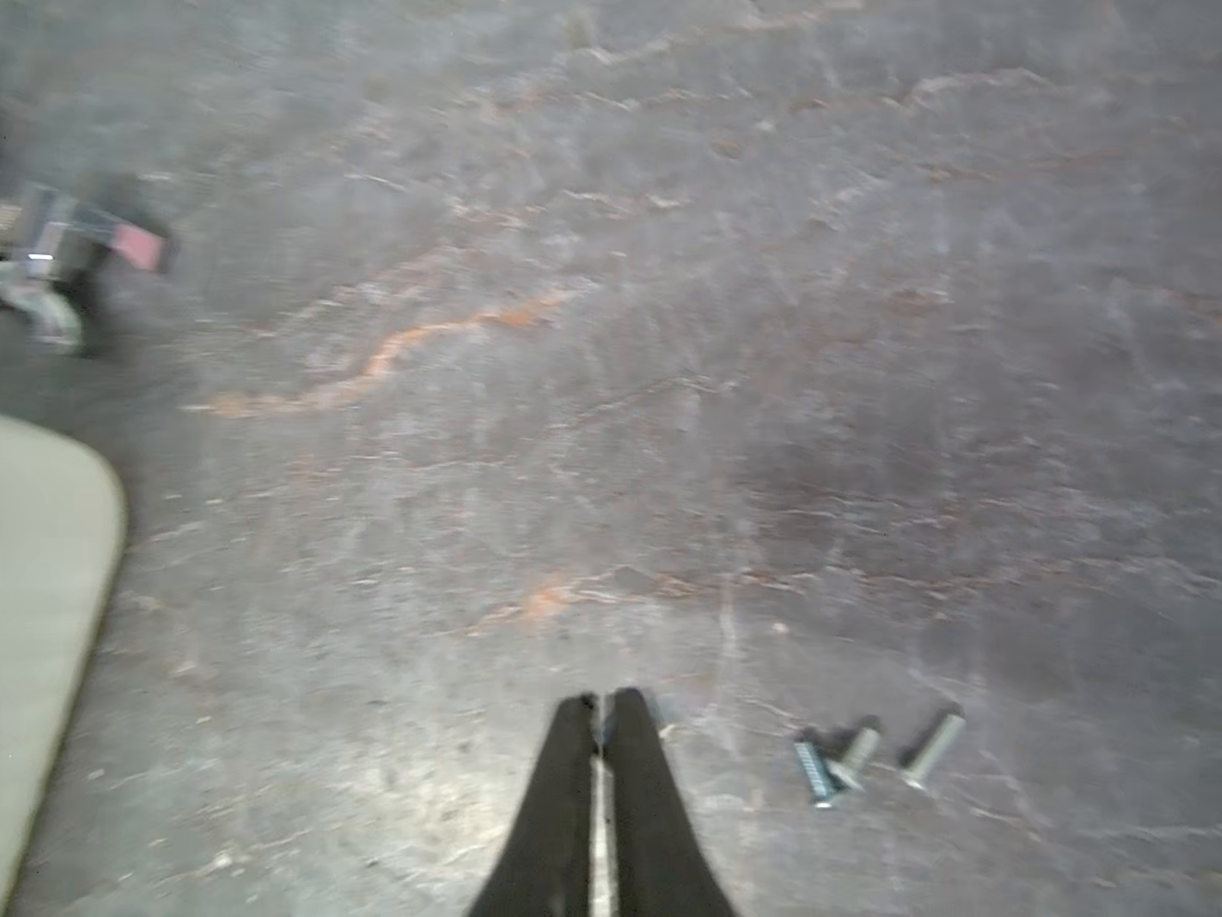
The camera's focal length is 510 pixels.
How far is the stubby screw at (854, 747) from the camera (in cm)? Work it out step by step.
True size: about 1.7 cm
Opposite edges: (841, 783), (862, 727)
Apparent size = sqrt((862 - 841)^2 + (783 - 727)^2) = 60 px
Depth = focal length * true size / apparent size = 510 * 1.7 / 60 = 14.4 cm
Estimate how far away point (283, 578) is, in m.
0.206
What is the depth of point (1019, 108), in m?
0.171
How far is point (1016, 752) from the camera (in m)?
0.143
